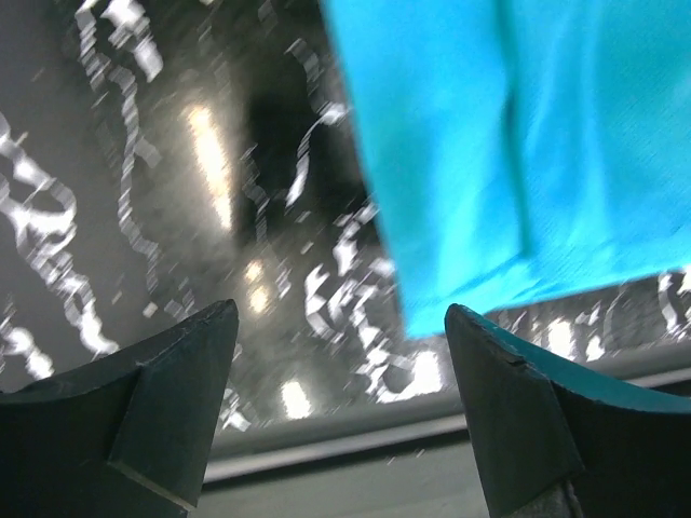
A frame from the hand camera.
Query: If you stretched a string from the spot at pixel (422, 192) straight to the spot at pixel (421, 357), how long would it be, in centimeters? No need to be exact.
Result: Straight line: 9 cm.
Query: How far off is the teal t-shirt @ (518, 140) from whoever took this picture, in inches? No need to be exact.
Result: About 6 in from the camera.
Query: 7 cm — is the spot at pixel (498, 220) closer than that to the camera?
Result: no
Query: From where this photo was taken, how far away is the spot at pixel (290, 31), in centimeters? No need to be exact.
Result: Its depth is about 15 cm.
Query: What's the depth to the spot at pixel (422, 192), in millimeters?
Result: Around 165 mm.
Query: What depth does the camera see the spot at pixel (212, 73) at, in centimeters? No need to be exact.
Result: Close to 15 cm.
